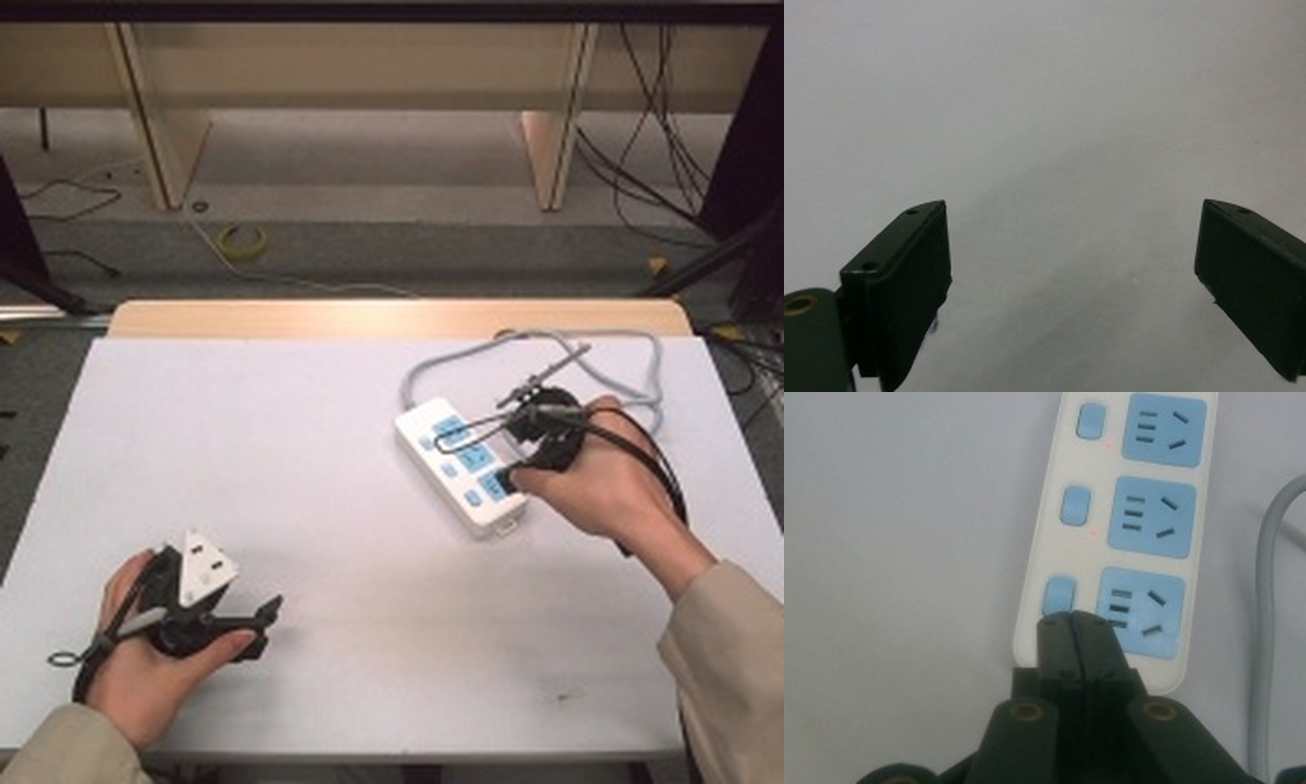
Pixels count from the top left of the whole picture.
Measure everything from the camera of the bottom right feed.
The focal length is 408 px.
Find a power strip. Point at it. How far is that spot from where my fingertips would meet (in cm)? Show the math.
Where the fingertips would meet: pixel (1066, 640), depth: about 11.2 cm
Power strip: pixel (1125, 534), depth: about 17.3 cm
Ahead = object depth - fingertip depth = 17.3 - 11.2 = 6.1 cm
Right of the fingertips: about 3.0 cm
Down from the fingertips: about -4.2 cm
Distance = sqrt(ahead^2 + right^2 + down^2) = sqrt(6.1^2 + 3.0^2 + (-4.2)^2) = 8.0 cm
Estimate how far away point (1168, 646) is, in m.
0.163
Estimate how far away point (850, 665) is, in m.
0.199
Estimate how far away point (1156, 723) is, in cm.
6.9
